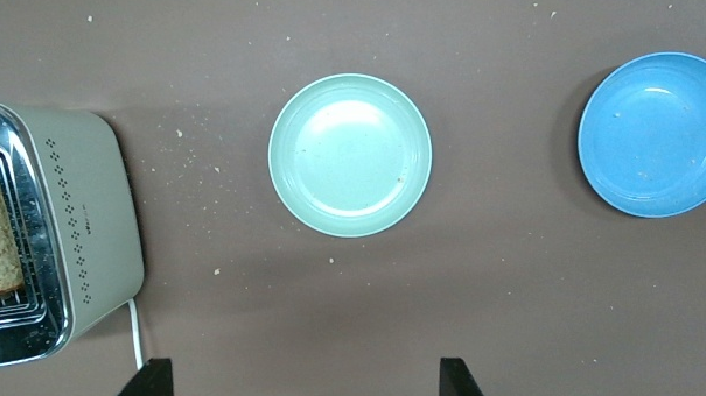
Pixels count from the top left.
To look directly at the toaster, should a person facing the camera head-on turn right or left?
right
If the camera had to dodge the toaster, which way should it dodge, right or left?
right
